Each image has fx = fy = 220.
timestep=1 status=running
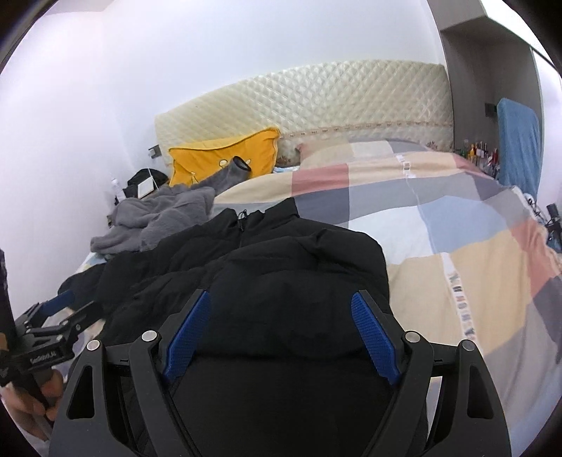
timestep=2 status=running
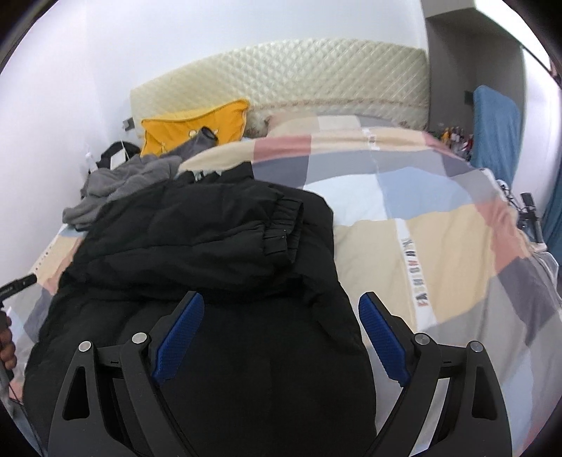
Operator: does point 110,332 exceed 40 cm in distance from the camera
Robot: No
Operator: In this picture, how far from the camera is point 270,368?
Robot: ~17.6 cm
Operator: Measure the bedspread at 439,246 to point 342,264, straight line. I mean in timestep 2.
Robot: ~18.7 cm
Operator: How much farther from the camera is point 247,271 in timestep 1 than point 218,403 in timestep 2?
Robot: 15.1 cm
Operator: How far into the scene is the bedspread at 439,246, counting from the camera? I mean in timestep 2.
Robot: ~30.1 cm
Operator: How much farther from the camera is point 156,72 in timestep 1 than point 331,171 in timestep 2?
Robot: 41.2 cm
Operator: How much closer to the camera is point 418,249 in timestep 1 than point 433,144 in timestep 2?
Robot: 24.3 cm
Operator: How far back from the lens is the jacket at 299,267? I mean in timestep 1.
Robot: ~29.1 cm
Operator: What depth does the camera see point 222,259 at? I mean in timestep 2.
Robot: ~21.1 cm
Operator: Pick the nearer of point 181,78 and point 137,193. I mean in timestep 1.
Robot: Point 181,78
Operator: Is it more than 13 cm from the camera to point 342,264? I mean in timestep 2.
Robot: Yes
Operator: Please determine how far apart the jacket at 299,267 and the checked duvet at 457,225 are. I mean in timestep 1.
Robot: ~38.5 cm
